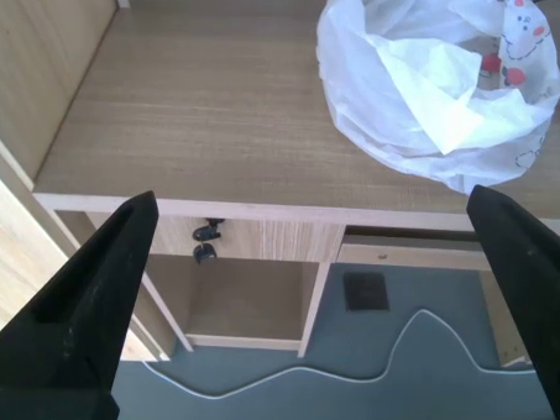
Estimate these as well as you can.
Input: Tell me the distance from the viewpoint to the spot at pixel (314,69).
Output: roughly 50.6 cm
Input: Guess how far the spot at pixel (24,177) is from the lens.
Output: roughly 37.7 cm
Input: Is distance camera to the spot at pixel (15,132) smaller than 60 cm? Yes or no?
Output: yes
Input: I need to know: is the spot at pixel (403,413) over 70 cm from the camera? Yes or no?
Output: yes
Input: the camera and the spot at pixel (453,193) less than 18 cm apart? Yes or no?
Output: no
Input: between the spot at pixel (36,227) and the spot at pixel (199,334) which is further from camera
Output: the spot at pixel (199,334)
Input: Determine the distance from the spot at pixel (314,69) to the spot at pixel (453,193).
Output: roughly 22.7 cm
